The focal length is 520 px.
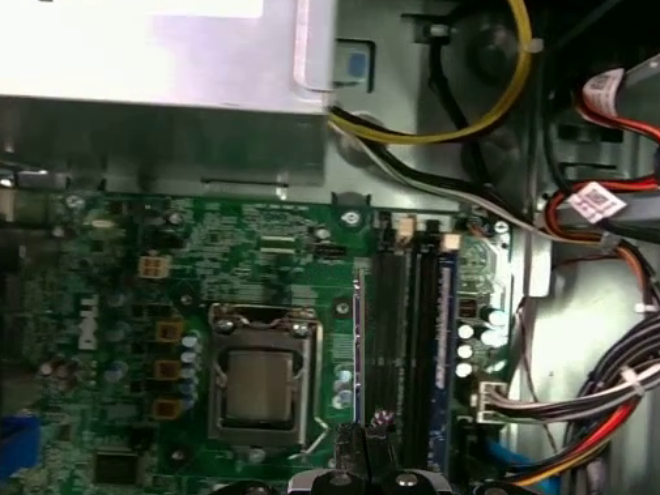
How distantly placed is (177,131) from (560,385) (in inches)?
9.13

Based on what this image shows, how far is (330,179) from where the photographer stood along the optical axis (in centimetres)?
26.0

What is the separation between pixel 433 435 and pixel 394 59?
183 mm

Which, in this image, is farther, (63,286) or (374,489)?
(63,286)

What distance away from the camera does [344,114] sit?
234 mm

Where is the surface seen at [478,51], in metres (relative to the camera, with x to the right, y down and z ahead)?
(0.076, -0.100, 0.261)

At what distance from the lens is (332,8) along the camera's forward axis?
10.7 centimetres

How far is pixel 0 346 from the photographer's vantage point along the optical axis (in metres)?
0.199

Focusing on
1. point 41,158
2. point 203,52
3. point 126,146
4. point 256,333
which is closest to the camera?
point 203,52

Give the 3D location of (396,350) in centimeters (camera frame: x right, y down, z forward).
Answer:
(3.2, 4.9, 24.7)

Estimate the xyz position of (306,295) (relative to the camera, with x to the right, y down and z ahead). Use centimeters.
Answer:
(-1.1, 2.3, 25.0)

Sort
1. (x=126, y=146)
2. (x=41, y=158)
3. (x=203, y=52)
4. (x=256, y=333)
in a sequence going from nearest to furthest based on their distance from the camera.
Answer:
1. (x=203, y=52)
2. (x=126, y=146)
3. (x=41, y=158)
4. (x=256, y=333)

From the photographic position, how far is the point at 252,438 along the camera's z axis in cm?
24.5

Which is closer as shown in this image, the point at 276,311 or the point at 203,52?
the point at 203,52

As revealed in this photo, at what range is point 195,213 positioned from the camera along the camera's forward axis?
0.250m

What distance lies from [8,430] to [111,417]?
4.4cm

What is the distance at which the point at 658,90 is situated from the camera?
19.3 centimetres

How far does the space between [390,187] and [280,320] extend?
0.279 feet

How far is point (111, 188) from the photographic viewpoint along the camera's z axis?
254 mm

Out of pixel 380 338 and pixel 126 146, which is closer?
pixel 126 146

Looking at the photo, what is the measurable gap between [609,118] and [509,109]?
1.43 inches

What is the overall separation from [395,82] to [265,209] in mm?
92

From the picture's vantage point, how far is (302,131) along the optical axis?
12.6cm
